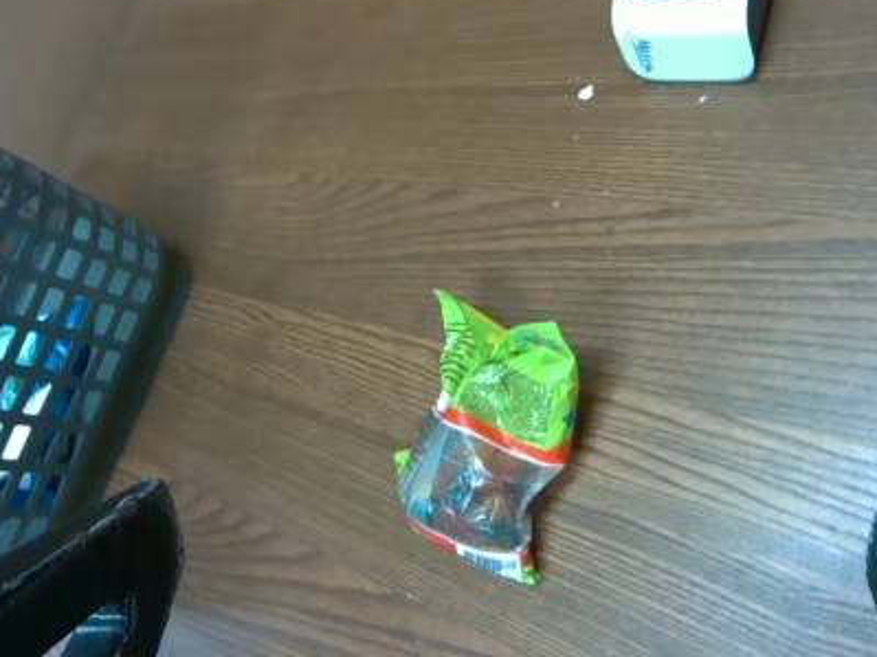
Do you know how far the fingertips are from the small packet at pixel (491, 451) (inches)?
13.0 in
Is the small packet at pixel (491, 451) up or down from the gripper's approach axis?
down
